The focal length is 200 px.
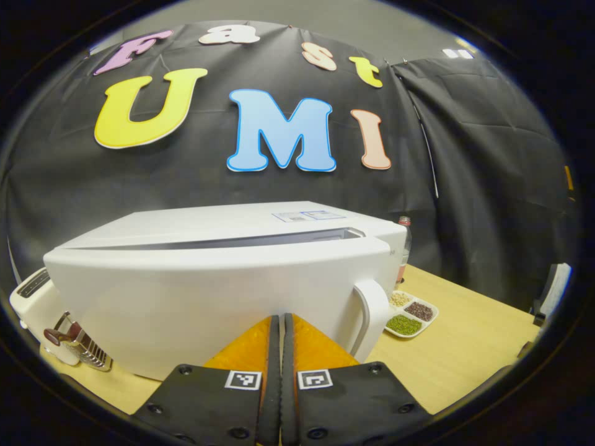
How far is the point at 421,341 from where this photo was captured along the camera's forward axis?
0.28m

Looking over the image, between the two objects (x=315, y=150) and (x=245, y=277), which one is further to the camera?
(x=315, y=150)

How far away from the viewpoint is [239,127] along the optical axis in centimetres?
48.0

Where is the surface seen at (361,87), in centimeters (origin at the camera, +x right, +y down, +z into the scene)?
(31.6, -70.9, 67.8)

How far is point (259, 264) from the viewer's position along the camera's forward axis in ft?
0.40

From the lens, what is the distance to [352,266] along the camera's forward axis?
0.15 metres

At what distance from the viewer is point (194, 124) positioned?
419 millimetres

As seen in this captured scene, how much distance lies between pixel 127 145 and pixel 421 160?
1214mm

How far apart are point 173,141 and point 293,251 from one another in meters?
0.49

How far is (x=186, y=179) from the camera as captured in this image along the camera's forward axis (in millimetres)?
438

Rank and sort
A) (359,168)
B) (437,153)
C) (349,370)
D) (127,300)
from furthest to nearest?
(437,153)
(359,168)
(127,300)
(349,370)

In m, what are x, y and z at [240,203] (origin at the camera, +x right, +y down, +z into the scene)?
(-0.153, -0.061, 0.519)

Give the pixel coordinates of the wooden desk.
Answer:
(471, 334)

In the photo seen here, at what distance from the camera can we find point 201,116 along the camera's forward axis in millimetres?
422

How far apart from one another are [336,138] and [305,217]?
0.52 meters

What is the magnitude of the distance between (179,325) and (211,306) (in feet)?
0.12

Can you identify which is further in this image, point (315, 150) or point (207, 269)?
point (315, 150)

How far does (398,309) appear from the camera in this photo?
1.286 ft
